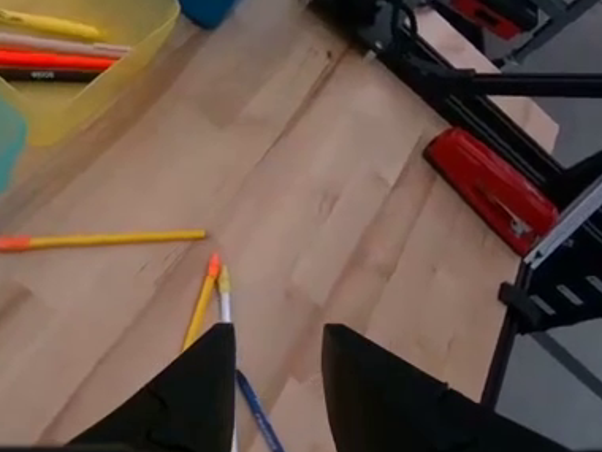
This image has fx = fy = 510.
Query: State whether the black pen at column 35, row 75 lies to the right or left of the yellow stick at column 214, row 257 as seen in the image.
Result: Left
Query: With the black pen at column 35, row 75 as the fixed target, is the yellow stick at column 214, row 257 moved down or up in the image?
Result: Up
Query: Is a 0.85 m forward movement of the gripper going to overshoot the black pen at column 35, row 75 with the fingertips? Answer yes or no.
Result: Yes
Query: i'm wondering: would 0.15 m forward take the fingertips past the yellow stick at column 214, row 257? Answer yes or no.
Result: No
